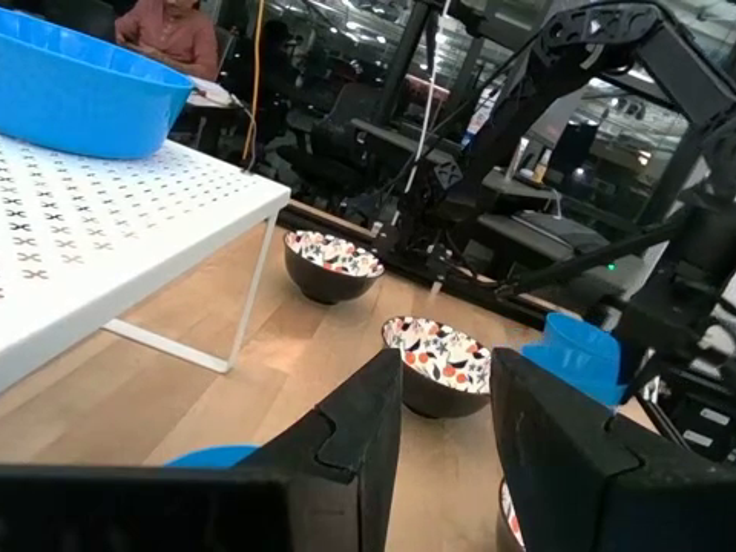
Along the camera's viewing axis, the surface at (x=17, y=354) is 125 mm out.
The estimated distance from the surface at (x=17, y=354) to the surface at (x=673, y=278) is 481 mm.
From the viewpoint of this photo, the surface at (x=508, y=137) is 649 mm away.
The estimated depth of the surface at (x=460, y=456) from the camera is 404 mm.
